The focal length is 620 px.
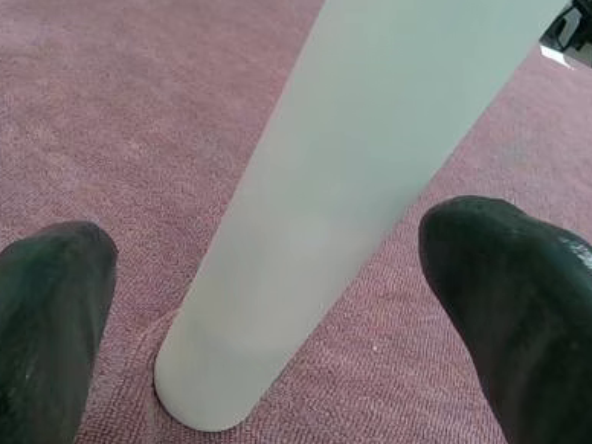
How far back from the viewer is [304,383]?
6.98 inches

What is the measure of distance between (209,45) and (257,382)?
0.24 meters

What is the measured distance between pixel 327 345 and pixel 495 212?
102 millimetres

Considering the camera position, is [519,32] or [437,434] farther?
[437,434]

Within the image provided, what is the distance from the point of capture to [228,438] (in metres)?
0.15

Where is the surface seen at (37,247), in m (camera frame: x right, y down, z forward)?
(-0.036, 0.004, 0.083)

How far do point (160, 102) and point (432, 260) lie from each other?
0.594 ft

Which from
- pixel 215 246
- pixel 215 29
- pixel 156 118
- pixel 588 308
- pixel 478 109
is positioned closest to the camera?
pixel 588 308

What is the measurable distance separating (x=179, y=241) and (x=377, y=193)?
0.11 meters

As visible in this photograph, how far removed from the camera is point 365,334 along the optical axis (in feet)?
0.67

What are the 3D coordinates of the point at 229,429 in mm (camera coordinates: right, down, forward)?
(-17, 51, 154)

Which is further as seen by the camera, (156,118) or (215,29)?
(215,29)

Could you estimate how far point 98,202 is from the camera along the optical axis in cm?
19.8

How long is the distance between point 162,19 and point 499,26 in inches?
11.16

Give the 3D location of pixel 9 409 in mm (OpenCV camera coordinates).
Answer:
(-31, 20, 64)

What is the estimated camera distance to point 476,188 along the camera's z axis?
33.2 centimetres

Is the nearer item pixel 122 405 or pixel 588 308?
pixel 588 308

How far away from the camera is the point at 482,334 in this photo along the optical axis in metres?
0.10

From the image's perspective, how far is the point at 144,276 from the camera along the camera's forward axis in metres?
0.18

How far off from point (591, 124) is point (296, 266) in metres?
0.48

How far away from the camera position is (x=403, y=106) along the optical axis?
0.309ft

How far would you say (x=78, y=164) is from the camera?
208mm

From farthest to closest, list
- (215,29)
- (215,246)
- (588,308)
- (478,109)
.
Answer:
(215,29)
(215,246)
(478,109)
(588,308)
